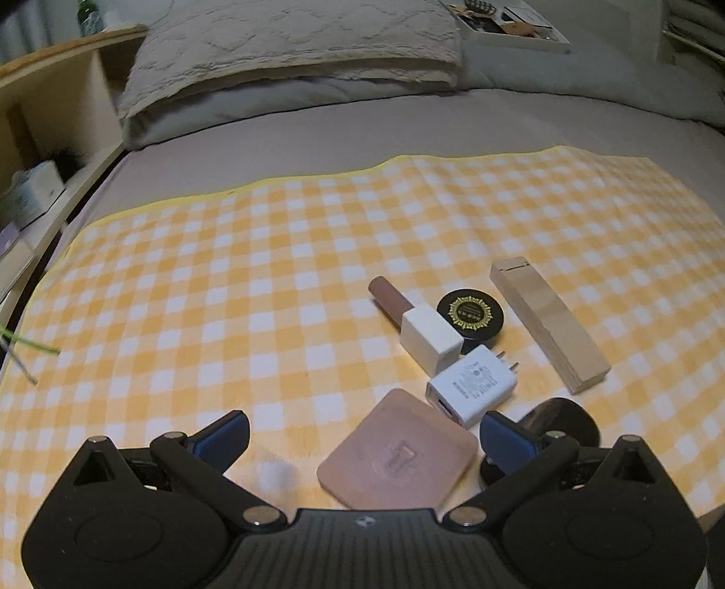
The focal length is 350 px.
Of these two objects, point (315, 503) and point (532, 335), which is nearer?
point (315, 503)

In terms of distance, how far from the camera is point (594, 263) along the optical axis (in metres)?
0.288

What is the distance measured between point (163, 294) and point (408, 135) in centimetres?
41.6

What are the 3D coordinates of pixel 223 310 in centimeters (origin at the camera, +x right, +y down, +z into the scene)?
(-11.3, 1.1, 26.9)

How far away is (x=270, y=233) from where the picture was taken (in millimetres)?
340

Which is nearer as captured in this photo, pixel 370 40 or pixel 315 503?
pixel 315 503

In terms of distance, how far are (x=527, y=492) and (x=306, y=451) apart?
151mm

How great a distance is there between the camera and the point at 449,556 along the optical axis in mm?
45

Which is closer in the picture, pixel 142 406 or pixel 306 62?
pixel 142 406

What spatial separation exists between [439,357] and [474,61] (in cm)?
77.4

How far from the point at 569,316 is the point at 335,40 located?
65.0 cm

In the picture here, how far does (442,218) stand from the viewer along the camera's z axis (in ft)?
1.117

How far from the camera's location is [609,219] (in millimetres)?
332

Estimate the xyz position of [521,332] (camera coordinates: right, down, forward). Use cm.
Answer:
(12.0, 2.6, 24.5)

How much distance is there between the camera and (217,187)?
42.3cm

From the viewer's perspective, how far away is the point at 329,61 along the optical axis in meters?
0.579

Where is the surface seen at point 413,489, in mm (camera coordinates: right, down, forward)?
(27, 100, 160)

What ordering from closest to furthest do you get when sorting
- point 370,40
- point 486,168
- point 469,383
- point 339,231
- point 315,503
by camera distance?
point 315,503 → point 469,383 → point 339,231 → point 486,168 → point 370,40

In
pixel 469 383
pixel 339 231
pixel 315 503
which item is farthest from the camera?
pixel 339 231

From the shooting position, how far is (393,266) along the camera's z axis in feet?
0.998

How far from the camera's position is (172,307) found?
272 mm

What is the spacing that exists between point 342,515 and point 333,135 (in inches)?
22.03

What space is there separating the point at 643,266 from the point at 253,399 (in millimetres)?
385
